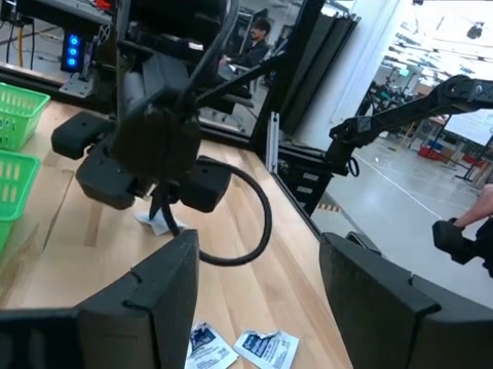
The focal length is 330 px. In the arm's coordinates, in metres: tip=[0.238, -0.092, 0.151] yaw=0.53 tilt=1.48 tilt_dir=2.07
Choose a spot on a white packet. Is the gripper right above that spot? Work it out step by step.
White packet: pixel (267, 350)
Spot straight below the gripper: below the picture
Error right in the picture ≈ 0.083 m
Error up in the picture ≈ 0.111 m
Picture right, in the arm's axes = (cos(yaw), sin(yaw)) = (cos(0.53), sin(0.53)) = (0.863, 0.506)
Picture up, in the arm's axes = (-sin(yaw), cos(yaw)) = (-0.506, 0.863)
Move = error right · picture right + error up · picture up = 0.083 · (0.863, 0.506) + 0.111 · (-0.506, 0.863) = (0.015, 0.138) m
New position = tip + move = (0.238, -0.092) + (0.015, 0.138) = (0.253, 0.046) m
Length of the move = √(0.015² + 0.138²) = 0.139 m
Lined up (within 0.02 m)? 0.139 ≥ 0.02, so no
